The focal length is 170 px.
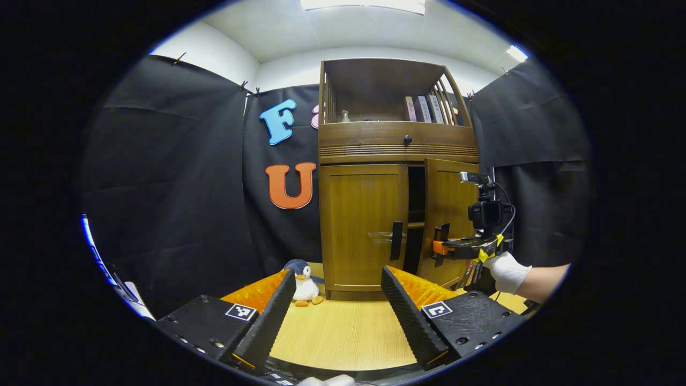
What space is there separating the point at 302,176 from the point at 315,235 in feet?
1.311

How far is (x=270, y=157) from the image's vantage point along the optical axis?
96.5 centimetres

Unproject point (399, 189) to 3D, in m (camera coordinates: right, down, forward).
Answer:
(0.174, -0.019, 0.483)

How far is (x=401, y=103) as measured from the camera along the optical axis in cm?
79.3

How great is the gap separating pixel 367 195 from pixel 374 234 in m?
0.136

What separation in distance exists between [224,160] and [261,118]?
41.5 centimetres

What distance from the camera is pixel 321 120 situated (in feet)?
1.659

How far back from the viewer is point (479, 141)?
88.8 cm

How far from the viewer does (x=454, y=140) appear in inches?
17.34

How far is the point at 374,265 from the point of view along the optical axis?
516 mm

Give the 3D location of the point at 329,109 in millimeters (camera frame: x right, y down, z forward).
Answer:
(-43, -399, 624)

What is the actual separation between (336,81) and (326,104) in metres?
0.244

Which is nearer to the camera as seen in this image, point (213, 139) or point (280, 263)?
point (213, 139)

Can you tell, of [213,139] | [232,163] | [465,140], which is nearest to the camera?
[465,140]

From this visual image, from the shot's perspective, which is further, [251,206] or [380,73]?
[251,206]

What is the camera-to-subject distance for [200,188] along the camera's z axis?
63.2 centimetres

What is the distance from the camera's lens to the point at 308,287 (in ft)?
1.791

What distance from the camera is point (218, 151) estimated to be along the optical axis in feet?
2.406

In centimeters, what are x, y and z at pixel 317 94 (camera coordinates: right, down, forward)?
(-15.4, -75.9, 94.5)

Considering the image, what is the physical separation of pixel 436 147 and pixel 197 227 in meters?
1.052

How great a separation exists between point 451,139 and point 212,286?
1288 mm

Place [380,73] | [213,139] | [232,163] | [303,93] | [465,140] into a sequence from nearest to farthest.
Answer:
[465,140], [380,73], [213,139], [232,163], [303,93]

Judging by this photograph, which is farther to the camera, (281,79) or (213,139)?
(281,79)
